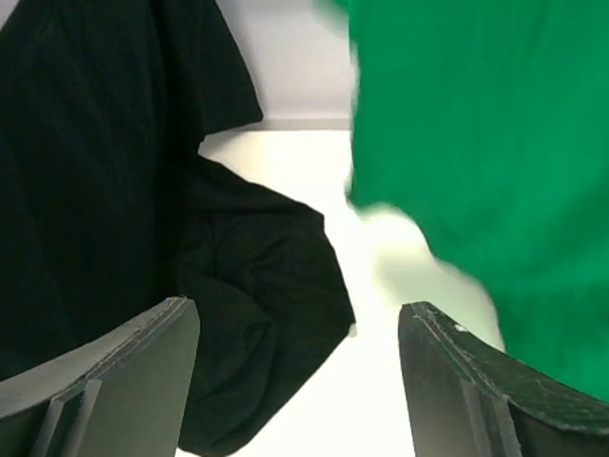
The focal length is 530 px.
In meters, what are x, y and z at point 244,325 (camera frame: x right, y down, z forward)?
(-0.058, 0.094, 0.511)

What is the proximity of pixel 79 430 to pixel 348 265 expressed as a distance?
0.533 meters

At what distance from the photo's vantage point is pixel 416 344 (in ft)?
0.406

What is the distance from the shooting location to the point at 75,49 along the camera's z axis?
36.2cm

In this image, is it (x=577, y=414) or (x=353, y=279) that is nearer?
(x=577, y=414)

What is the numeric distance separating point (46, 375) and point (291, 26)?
60.3cm

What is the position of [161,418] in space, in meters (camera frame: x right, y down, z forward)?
(-0.032, 0.043, 0.117)

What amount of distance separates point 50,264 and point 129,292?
0.372 ft

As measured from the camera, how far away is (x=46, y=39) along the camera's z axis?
33.0 cm

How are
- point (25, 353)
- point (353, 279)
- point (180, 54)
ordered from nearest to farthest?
point (25, 353) → point (180, 54) → point (353, 279)

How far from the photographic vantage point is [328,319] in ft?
1.829

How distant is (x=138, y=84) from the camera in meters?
0.458

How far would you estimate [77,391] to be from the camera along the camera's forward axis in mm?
80

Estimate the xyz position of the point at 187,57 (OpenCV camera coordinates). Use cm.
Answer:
(-11.6, -16.9, 53.1)

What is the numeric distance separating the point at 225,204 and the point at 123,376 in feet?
1.715

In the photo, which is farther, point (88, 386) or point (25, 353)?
point (25, 353)

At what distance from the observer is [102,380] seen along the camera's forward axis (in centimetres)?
8.6

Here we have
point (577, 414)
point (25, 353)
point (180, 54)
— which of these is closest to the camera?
point (577, 414)

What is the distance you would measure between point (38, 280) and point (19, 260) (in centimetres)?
2.1

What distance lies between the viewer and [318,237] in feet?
2.019

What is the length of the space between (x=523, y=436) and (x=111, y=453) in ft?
0.220

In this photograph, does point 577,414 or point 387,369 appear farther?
point 387,369

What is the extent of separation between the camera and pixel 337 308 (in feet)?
1.848
